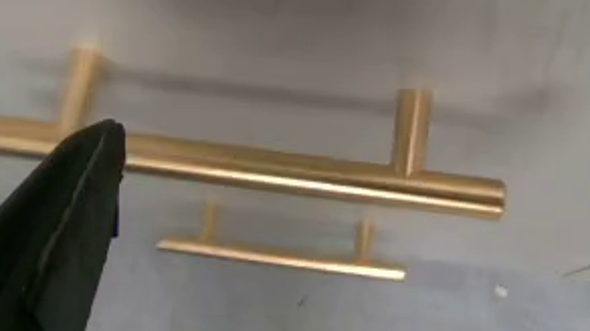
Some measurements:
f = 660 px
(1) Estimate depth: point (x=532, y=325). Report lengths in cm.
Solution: 58.9
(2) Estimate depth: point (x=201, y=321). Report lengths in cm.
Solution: 59.5
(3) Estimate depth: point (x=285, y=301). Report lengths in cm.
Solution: 59.8
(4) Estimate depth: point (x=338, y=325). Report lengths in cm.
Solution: 59.2
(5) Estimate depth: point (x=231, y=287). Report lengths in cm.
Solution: 60.3
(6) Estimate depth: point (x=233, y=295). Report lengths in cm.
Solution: 60.1
